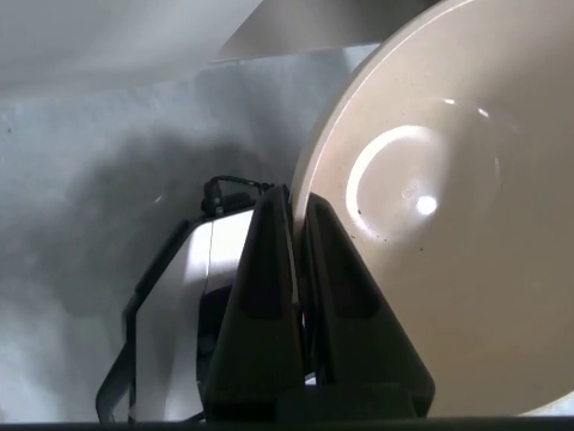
camera depth of the bowl seen at column 481, row 216:
17 cm.
farthest of the spot at column 517, row 321 and the spot at column 212, row 104:
The spot at column 212, row 104.
the spot at column 480, row 371 camera range:
15 cm.
depth at the spot at column 38, row 325:
62 cm.
the spot at column 108, row 347 depth (from camera):
68 cm.
deeper object, the spot at column 85, row 246 vs the spot at column 513, row 339:
The spot at column 85, row 246.
